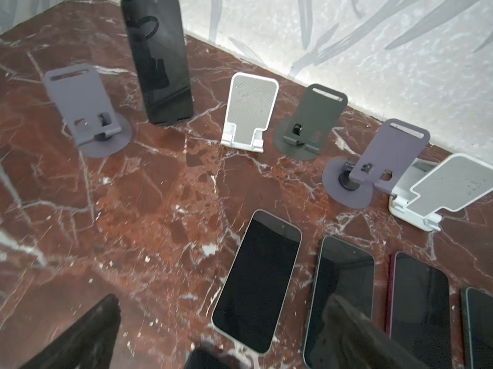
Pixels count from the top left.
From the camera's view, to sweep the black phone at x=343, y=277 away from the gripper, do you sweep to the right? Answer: Yes.
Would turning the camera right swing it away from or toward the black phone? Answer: Toward.
